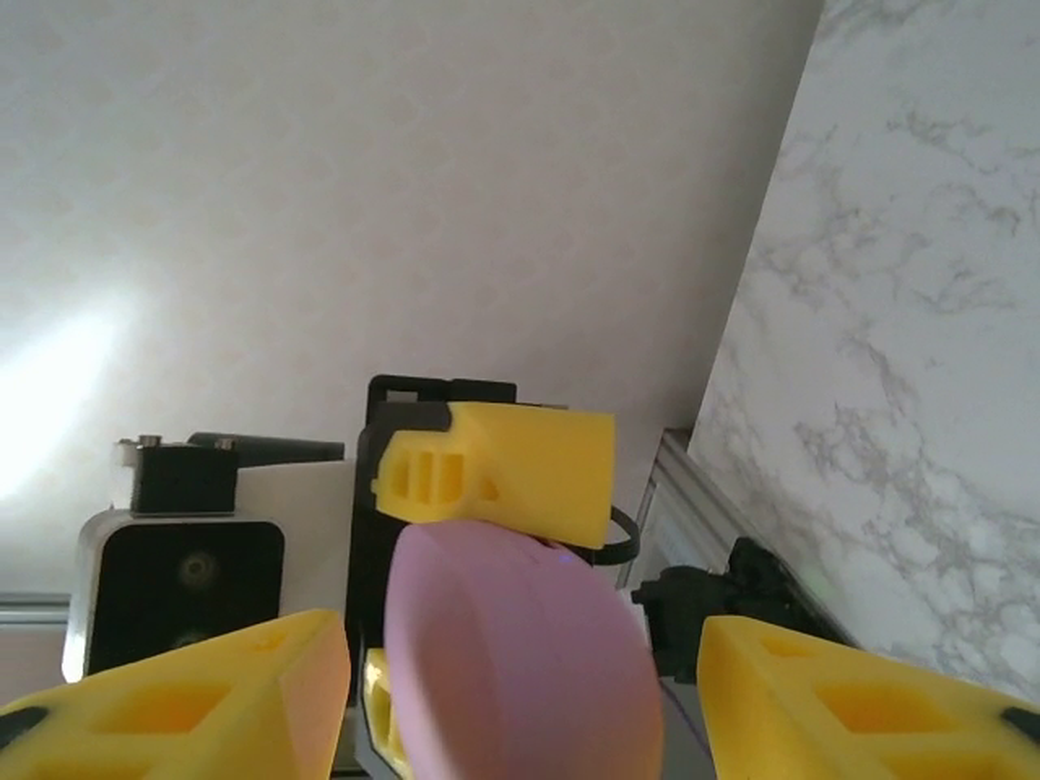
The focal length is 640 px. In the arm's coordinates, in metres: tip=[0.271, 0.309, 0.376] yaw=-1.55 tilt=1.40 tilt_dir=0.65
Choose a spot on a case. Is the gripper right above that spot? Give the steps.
Case: at (520, 667)
Going straight down, the gripper lands at: (522, 638)
Gap right in the image ≈ 0.016 m
Gap up in the image ≈ -0.005 m
Image right, in the arm's axes = (cos(yaw), sin(yaw)) = (cos(-1.55), sin(-1.55)) = (0.021, -1.000)
Image up, in the arm's axes = (-sin(yaw), cos(yaw)) = (1.000, 0.021)
Move = gap right * image right + gap up * image up = 0.016 * (0.021, -1.000) + (-0.005) * (1.000, 0.021) = (-0.005, -0.016) m
Goal = tip + move = (0.271, 0.309) + (-0.005, -0.016) = (0.266, 0.293) m
Distance to move = sqrt((-0.005)^2 + (-0.016)^2) = 0.017 m
Lined up (within 0.02 m)? 0.017 < 0.02, so yes
